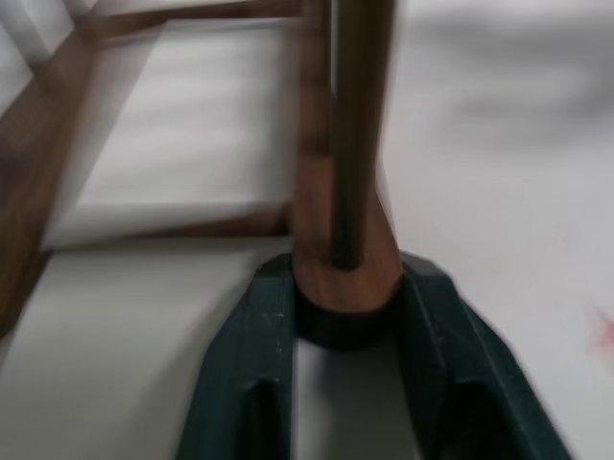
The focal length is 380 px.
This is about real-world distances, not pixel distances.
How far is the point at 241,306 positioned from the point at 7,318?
74mm

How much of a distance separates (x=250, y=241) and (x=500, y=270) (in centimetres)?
6.7

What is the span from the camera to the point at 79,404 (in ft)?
0.268

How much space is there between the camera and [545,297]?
0.097m

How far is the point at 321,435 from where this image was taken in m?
0.075

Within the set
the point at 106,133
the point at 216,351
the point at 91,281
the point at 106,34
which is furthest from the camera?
the point at 106,34

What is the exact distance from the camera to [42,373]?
86mm

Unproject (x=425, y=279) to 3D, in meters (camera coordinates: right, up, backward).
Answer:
(0.024, -0.010, -0.078)

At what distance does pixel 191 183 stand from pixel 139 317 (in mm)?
45

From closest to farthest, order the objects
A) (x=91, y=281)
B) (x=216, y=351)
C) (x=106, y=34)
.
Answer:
(x=216, y=351), (x=91, y=281), (x=106, y=34)

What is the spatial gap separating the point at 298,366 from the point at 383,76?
5.9cm

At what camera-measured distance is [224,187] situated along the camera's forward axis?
0.117 m

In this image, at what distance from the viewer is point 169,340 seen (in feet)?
0.292

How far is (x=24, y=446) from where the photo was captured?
0.077 meters

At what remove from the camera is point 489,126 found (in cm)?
14.3

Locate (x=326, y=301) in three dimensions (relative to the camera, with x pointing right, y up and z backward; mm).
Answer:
(4, -15, -80)

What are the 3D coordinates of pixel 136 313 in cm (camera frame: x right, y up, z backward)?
(-4.3, -2.1, -9.4)

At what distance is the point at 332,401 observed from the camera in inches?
3.05

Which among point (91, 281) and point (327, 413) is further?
point (91, 281)

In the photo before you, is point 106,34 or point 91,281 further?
point 106,34

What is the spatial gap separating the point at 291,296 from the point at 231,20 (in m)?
0.175

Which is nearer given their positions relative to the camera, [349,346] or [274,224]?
[349,346]
